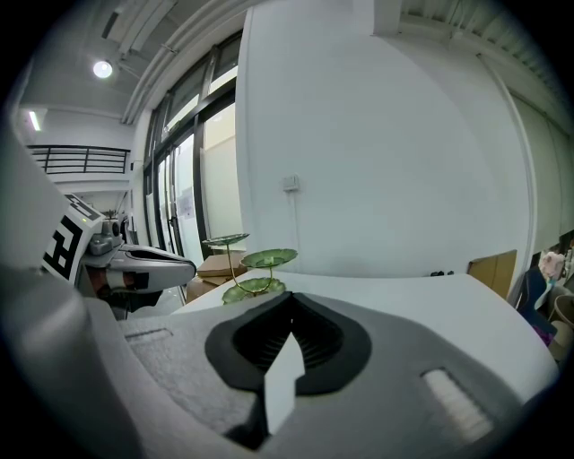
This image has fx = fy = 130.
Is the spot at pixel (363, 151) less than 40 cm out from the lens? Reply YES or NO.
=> NO.
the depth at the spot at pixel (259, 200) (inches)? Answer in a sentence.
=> The distance from the camera to the spot at pixel (259, 200) is 33 in.
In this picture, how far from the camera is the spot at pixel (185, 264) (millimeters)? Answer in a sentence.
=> The range from the camera to the spot at pixel (185, 264) is 145 mm.
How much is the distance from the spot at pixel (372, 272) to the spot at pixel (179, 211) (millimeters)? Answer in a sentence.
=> The 3D distance between the spot at pixel (372, 272) and the spot at pixel (179, 211) comes to 2406 mm.
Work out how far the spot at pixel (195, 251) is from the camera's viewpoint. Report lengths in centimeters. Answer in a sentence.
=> The camera sees the spot at pixel (195, 251) at a depth of 165 cm.
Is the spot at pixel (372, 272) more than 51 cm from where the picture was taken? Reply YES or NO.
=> YES.
